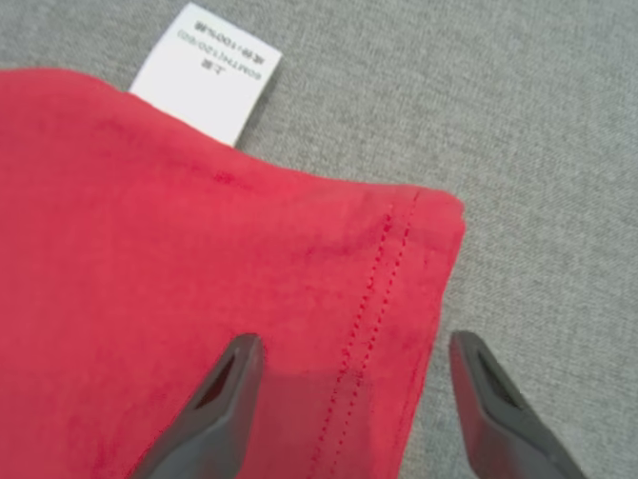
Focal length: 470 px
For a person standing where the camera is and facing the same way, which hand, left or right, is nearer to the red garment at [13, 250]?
Left.
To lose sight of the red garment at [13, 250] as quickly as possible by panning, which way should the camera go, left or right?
Right.
